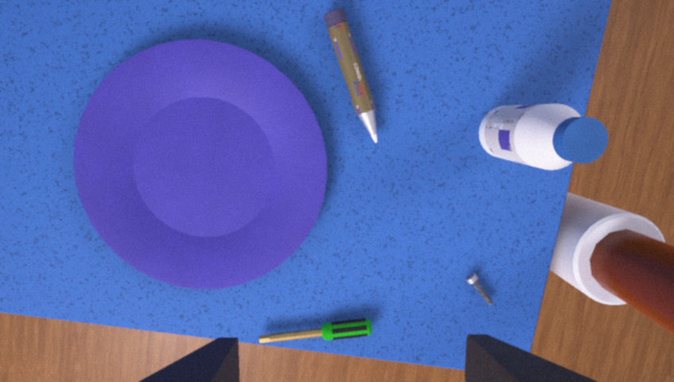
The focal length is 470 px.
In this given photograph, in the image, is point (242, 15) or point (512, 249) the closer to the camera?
point (242, 15)

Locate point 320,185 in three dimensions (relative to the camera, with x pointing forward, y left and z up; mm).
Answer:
(424, 15, 5)

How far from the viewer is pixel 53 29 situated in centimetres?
40.8

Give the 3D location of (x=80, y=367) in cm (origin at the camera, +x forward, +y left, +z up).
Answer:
(136.5, 75.0, -51.5)

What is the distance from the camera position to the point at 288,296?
45.5cm

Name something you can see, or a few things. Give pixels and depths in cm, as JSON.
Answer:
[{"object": "bottle", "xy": [542, 135], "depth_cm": 32.4}, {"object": "screwdriver", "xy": [325, 331], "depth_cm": 44.5}, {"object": "marker", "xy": [351, 68], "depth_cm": 40.3}, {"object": "plate", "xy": [200, 164], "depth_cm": 42.7}, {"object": "bolt", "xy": [478, 286], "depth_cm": 45.0}]

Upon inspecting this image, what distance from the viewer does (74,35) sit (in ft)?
1.34

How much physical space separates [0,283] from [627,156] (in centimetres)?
144.0

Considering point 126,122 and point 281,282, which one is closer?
point 126,122

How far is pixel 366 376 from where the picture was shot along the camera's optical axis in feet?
4.58

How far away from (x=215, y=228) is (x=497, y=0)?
32.9 centimetres

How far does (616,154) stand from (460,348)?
1.10 metres

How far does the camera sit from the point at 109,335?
135.2 centimetres

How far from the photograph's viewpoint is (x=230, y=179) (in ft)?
1.41

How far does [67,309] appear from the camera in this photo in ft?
1.48

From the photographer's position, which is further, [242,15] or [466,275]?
[466,275]

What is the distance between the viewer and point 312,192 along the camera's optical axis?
0.42 meters

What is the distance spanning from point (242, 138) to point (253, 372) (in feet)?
3.73
